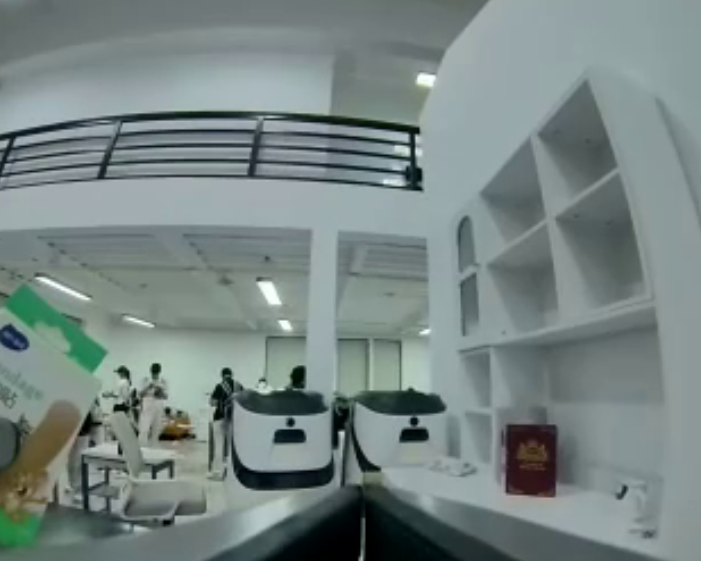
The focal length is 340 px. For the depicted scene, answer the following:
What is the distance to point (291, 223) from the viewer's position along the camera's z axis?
2.93 m

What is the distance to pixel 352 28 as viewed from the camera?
12.019 feet

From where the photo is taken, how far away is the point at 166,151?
3.27m

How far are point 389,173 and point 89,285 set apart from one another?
195.60 inches

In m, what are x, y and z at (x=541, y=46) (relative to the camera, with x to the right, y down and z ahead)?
(0.878, -1.126, 1.343)

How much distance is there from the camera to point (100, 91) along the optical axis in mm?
3650

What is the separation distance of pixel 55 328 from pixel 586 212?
43.75 inches

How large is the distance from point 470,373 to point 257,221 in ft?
7.19

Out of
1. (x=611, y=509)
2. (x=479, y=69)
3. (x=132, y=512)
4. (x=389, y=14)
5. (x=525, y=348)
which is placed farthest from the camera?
(x=389, y=14)

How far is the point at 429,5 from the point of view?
330.8 cm

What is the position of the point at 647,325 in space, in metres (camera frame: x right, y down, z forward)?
(0.817, 0.108, 0.755)

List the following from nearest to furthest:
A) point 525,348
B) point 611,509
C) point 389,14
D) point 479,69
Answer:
point 611,509
point 525,348
point 479,69
point 389,14

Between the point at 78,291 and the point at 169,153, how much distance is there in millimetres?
3362

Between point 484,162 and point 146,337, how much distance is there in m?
5.84

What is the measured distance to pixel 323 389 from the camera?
2.56 meters

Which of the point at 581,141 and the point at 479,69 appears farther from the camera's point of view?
the point at 479,69

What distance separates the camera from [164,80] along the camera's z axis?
12.301ft

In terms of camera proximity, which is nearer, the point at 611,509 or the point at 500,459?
the point at 611,509

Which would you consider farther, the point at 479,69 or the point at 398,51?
the point at 398,51

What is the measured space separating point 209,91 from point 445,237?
3.30 metres

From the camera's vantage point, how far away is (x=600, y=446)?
87.6 cm

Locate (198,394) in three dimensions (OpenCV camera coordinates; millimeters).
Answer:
(-2579, 1870, 5329)

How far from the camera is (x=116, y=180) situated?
115.47 inches
